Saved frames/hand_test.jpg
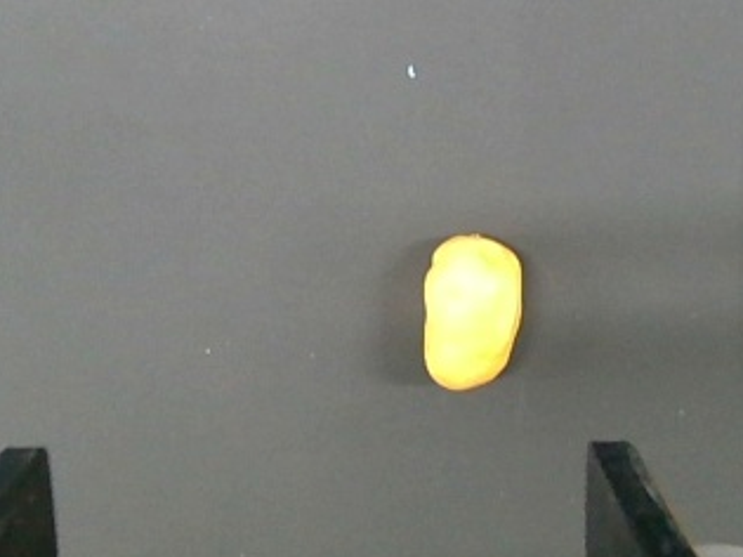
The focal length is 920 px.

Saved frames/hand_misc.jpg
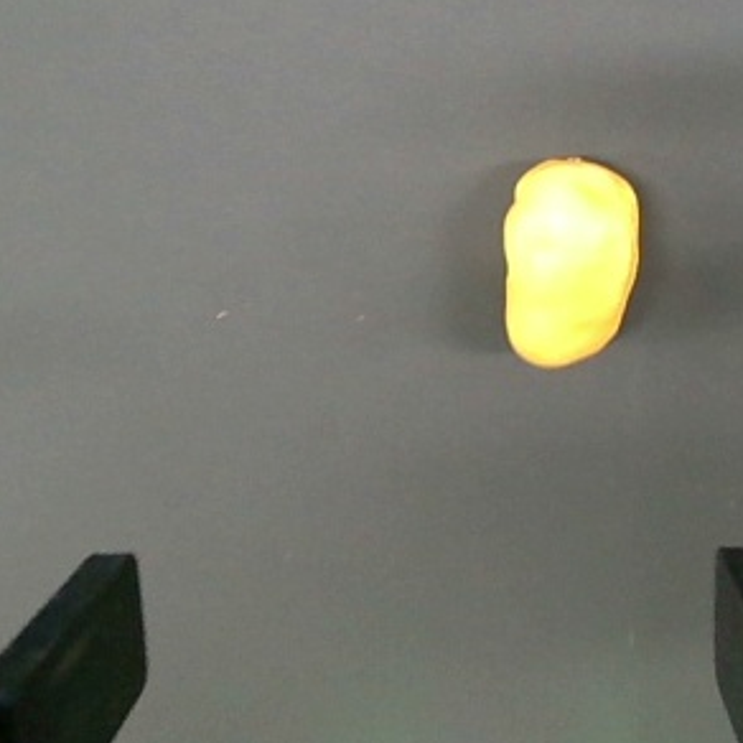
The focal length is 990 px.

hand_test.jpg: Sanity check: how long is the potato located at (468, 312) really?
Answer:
approximately 9.1 centimeters
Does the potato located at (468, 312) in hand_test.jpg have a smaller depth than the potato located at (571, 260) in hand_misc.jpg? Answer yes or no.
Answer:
no
